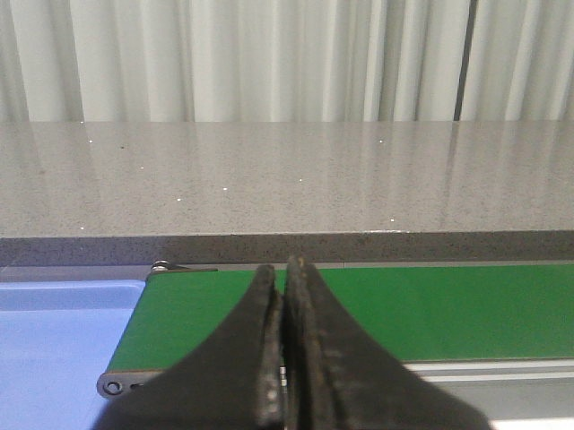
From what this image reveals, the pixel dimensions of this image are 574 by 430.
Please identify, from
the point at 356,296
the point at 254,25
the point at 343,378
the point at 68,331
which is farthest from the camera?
the point at 254,25

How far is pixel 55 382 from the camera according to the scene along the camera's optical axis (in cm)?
44.0

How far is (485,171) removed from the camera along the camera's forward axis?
30.18 inches

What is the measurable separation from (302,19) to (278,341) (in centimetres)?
109.9

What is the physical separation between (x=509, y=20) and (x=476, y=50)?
0.103 metres

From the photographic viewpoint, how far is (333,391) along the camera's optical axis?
6.5 cm

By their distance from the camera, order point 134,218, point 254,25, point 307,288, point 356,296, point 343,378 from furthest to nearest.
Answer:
point 254,25 > point 134,218 > point 356,296 > point 307,288 > point 343,378

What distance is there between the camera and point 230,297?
0.459 meters

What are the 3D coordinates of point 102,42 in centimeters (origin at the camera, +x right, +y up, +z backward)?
(-44.6, 36.8, -106.8)

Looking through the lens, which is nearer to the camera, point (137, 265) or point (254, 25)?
point (137, 265)

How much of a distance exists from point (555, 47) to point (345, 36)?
53.5cm

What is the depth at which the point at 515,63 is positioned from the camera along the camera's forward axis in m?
1.119

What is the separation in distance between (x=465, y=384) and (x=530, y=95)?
101.3 cm

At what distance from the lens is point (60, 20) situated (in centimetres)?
106.0

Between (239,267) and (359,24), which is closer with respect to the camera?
(239,267)

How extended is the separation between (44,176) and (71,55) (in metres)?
0.492

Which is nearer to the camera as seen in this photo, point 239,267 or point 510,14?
point 239,267

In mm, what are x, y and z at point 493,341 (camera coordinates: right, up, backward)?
(183, -131, -395)

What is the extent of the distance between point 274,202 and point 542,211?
364 millimetres

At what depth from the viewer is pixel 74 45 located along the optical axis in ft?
3.485

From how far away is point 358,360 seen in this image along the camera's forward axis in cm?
7.2

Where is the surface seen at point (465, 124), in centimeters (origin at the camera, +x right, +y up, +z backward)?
(45.6, 18.2, -113.3)

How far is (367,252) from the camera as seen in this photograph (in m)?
0.554
